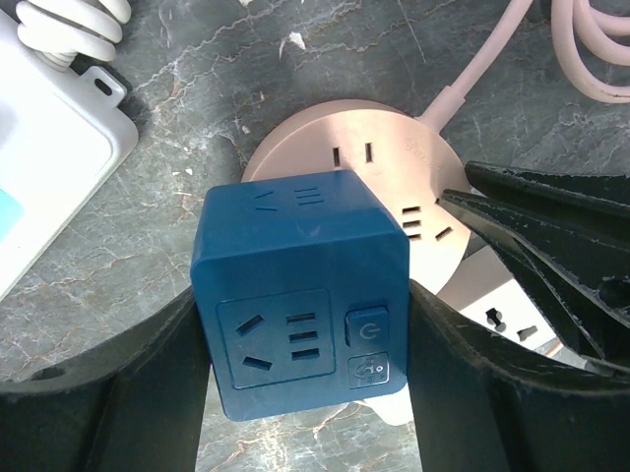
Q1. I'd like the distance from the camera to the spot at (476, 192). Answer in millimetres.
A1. 182 millimetres.

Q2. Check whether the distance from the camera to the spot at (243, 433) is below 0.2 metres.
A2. No.

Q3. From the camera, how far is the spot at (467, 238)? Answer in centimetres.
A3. 19 centimetres.

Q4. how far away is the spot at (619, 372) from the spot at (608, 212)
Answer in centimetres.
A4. 5 centimetres.

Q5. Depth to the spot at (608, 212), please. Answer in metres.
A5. 0.12 metres.

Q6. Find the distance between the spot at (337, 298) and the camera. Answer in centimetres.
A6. 12 centimetres.

